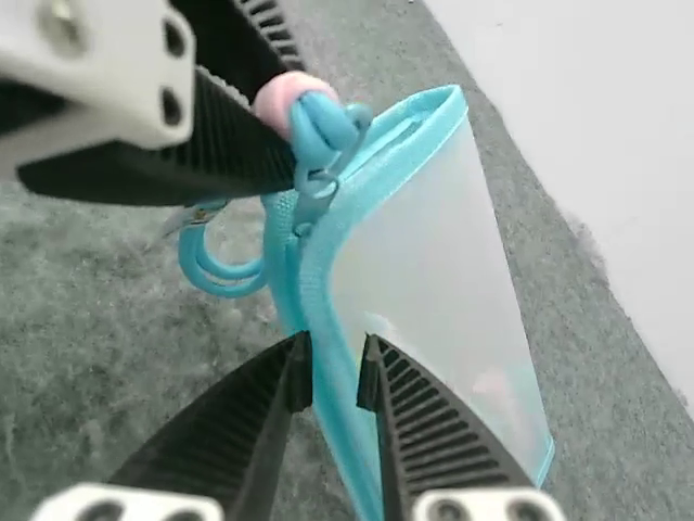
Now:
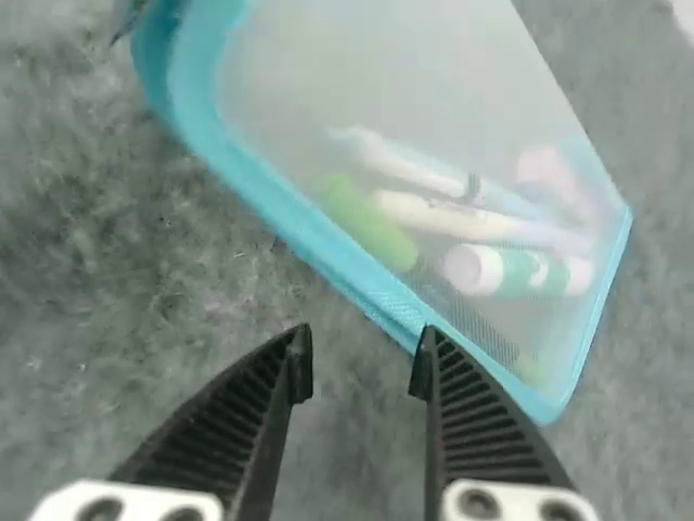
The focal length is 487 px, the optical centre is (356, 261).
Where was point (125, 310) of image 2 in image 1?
hidden
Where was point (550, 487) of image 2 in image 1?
on the gripper
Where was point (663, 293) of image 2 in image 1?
out of view
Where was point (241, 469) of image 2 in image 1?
on the gripper
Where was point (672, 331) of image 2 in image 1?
out of view
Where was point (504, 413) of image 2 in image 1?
on the gripper
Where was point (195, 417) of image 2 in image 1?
on the gripper
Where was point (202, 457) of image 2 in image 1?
on the gripper
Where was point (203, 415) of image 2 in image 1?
on the gripper
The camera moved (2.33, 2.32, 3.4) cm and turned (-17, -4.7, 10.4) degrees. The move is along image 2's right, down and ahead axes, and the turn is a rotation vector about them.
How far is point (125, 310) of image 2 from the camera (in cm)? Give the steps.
Match in image 1: hidden, so can't triangulate
Estimated depth ≈ 17.4 cm
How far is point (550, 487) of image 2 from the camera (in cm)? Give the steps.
Match in image 1: it moves with the camera, so can't triangulate
Estimated depth ≈ 7.7 cm
